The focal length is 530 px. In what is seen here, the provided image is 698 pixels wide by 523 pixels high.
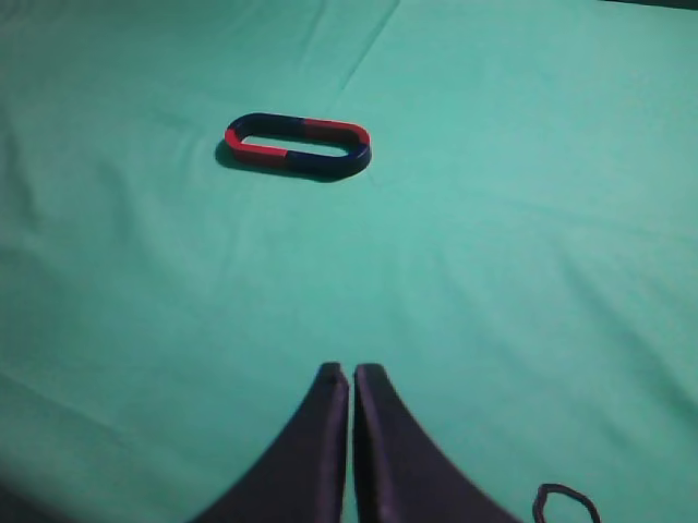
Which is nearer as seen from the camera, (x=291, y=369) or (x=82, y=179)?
(x=291, y=369)

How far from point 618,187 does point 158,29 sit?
2.057 ft

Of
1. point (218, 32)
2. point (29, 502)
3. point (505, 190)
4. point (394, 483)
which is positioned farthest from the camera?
point (218, 32)

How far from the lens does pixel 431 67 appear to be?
64.6 cm

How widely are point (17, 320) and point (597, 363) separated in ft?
1.584

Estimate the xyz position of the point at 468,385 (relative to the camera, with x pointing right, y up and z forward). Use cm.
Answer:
(8.9, -10.9, 40.7)

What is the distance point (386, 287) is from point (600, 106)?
0.316 m

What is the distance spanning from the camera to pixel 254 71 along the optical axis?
67.5 cm

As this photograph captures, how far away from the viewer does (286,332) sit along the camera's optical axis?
443 mm

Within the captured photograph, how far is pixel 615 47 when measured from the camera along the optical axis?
62.6cm

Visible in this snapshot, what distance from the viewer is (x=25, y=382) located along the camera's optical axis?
43.4 centimetres

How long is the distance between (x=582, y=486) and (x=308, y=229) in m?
0.304

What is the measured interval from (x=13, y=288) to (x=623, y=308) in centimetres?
53.2

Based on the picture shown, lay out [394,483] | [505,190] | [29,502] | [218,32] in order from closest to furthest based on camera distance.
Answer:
[394,483]
[29,502]
[505,190]
[218,32]

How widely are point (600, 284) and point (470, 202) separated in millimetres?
137

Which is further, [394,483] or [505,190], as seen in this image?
[505,190]

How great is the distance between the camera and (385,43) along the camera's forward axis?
26.93 inches

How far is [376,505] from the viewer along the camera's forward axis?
66 millimetres

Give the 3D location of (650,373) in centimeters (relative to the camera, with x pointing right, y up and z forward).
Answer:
(22.2, -9.8, 40.0)

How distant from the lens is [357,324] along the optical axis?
1.467 ft

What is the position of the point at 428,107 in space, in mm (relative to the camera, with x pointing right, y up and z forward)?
(86, 152, 605)

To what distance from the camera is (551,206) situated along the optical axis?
503 mm

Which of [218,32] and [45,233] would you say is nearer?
[45,233]
